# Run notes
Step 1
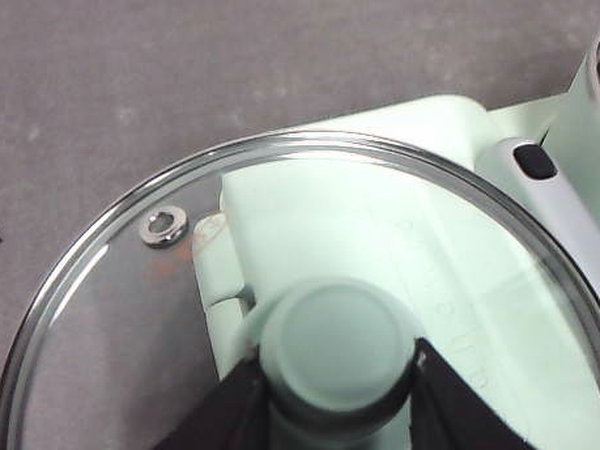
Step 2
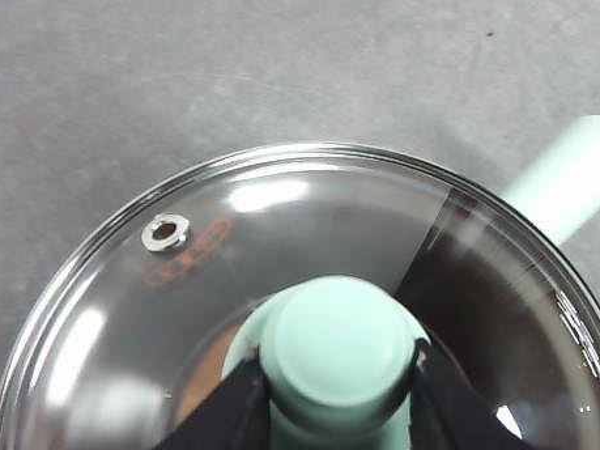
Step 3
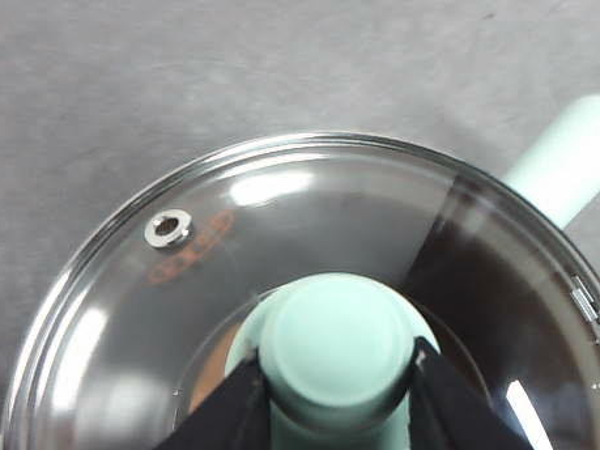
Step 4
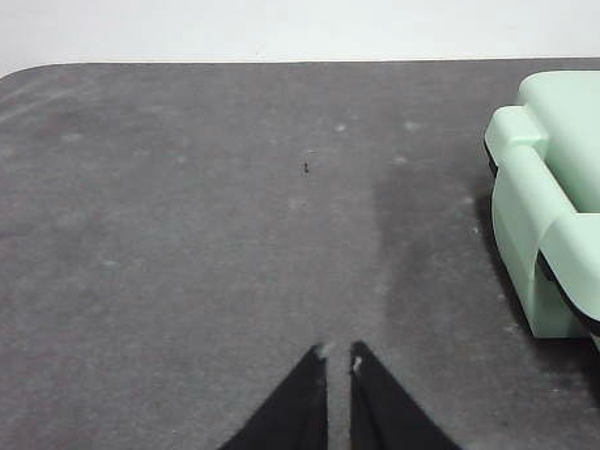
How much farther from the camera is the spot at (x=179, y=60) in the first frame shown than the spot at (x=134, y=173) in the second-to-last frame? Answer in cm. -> 13.7 centimeters.
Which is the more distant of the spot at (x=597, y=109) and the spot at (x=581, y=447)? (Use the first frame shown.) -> The spot at (x=597, y=109).
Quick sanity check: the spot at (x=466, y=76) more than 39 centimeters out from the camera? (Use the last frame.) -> Yes.
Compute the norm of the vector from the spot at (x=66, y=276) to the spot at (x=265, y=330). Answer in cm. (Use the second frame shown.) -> About 7.3 centimeters.
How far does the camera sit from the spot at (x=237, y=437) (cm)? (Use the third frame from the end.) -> About 8.7 centimeters.
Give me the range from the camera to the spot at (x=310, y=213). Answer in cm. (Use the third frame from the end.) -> About 17.9 centimeters.
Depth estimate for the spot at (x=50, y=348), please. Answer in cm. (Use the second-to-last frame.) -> About 15.8 centimeters.
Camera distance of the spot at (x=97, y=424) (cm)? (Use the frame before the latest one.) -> About 16.0 centimeters.
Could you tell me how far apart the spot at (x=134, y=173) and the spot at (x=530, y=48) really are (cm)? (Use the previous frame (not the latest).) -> About 26.6 centimeters.
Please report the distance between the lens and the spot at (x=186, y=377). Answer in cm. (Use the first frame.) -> About 17.9 centimeters.
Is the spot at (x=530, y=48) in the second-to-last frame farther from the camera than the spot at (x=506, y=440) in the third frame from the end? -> Yes.
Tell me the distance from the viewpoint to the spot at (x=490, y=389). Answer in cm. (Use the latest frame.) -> About 26.9 centimeters.
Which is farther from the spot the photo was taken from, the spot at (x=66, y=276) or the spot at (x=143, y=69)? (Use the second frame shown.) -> The spot at (x=143, y=69).
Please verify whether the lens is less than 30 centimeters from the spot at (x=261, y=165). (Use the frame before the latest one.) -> Yes.
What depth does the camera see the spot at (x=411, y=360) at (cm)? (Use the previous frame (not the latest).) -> About 10.9 centimeters.
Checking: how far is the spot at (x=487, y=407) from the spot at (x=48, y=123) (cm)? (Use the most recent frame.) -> About 47.3 centimeters.
